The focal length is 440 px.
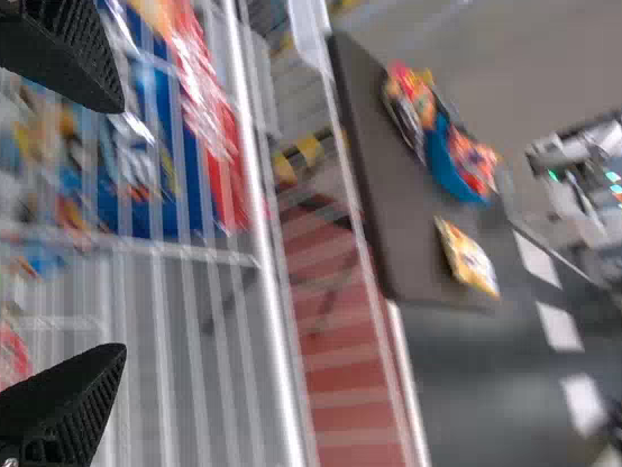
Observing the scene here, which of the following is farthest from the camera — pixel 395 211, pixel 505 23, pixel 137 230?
pixel 505 23

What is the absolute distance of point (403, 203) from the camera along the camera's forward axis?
3.719 ft

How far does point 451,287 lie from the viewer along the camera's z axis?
120.6 centimetres

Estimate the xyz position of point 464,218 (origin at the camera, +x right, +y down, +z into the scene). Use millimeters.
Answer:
(517, -52, 1503)

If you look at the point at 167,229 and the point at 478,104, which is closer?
the point at 167,229

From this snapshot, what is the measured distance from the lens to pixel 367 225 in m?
1.017

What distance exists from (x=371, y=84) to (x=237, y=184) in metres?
0.931

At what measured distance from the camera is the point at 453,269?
123.3cm

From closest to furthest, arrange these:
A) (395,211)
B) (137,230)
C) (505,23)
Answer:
(137,230) < (395,211) < (505,23)

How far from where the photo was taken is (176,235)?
1.263 ft

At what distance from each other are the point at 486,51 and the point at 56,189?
1498mm

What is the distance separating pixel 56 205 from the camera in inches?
14.86

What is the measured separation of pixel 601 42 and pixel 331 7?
43.59 inches

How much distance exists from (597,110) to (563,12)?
0.544m

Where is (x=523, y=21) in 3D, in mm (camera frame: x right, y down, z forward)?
(685, -684, 1415)

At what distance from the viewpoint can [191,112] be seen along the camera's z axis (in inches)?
15.61

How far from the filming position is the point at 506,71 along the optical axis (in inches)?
60.93

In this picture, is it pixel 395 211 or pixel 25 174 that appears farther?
pixel 395 211

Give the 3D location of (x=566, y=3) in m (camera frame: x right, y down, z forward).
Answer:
(0.781, -0.705, 1.345)

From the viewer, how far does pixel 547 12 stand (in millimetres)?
1373

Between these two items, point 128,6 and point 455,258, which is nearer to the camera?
point 128,6

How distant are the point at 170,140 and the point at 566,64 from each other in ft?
5.231

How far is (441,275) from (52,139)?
39.26 inches
